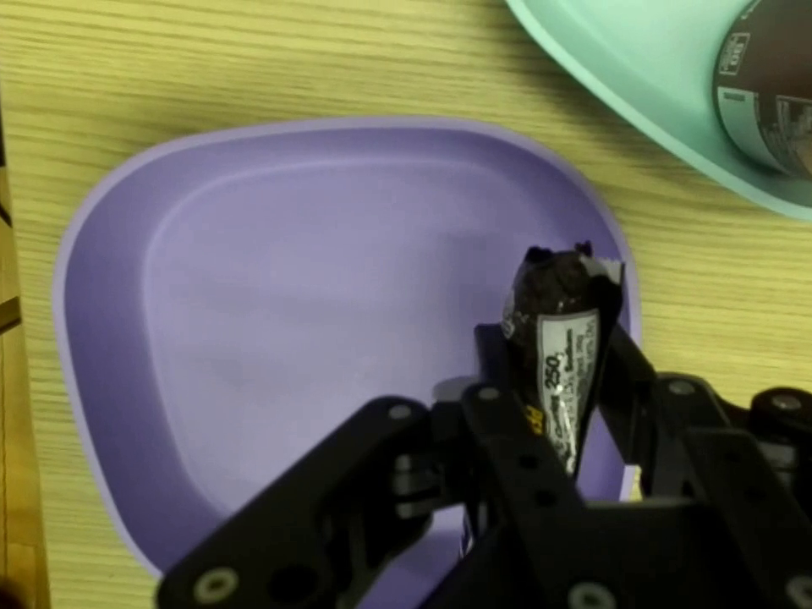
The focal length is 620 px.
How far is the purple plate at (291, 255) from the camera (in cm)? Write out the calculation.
Physical span ≈ 17.2 cm
Edges: (71, 401), (563, 160)
Span in the image = √((563 − 71)² + (401 − 160)²) = 548 px
Distance = focal length × physical span ÷ span in the image = 620 × 17.2 ÷ 548 = 19.5 cm
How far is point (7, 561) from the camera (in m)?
1.21
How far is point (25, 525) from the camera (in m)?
1.18
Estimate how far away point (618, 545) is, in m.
0.09
